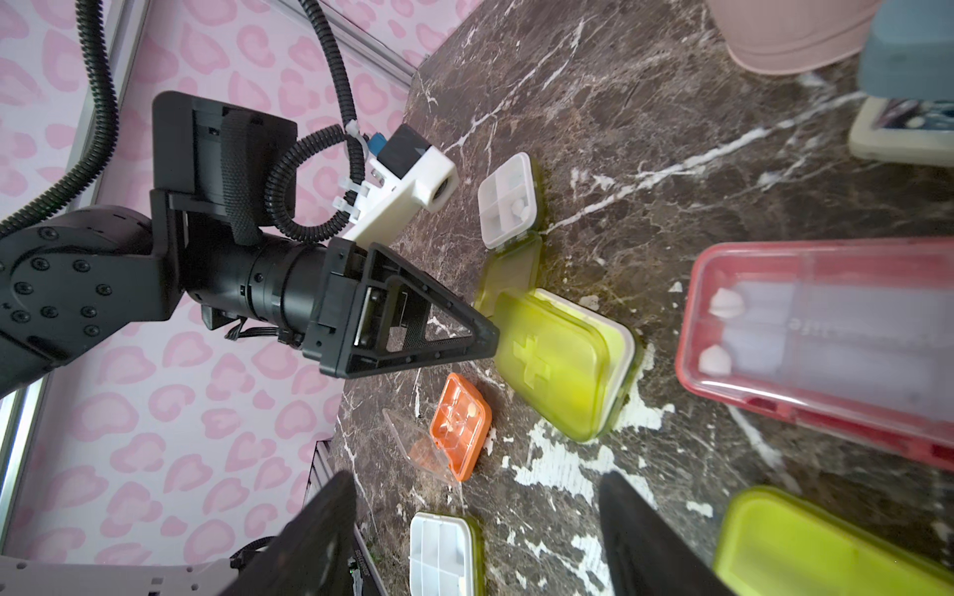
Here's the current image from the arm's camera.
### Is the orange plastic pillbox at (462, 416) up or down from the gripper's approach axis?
Down

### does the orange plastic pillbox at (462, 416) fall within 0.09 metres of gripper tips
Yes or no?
No

